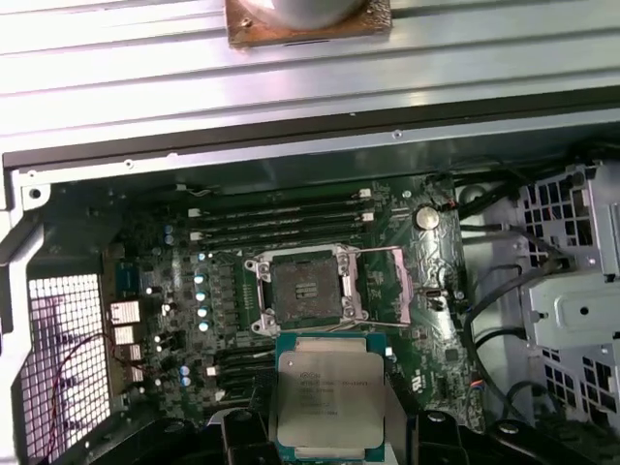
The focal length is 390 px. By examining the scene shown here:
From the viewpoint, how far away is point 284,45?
0.370 m

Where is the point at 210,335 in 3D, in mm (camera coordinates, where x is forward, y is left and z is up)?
(338, 86, -87)

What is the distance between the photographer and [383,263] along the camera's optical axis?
34.1 centimetres

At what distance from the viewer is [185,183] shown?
0.965 feet

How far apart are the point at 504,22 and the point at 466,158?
0.183 meters

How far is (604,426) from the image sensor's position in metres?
0.275

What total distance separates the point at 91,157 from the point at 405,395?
7.17 inches

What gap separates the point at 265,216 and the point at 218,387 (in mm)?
153

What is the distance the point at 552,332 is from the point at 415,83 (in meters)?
0.247

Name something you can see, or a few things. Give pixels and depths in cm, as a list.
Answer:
- cpu socket (305,292): 33.8 cm

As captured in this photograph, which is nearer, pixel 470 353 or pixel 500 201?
pixel 470 353

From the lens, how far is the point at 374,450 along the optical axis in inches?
6.02

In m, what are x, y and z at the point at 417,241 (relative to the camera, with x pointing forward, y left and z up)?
(0.342, -0.097, -0.005)

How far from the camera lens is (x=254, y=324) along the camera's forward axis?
337mm

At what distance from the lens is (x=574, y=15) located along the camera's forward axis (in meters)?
0.373

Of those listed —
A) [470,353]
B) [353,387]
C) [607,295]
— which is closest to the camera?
[353,387]

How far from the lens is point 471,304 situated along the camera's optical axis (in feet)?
1.134

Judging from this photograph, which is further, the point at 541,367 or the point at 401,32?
the point at 401,32
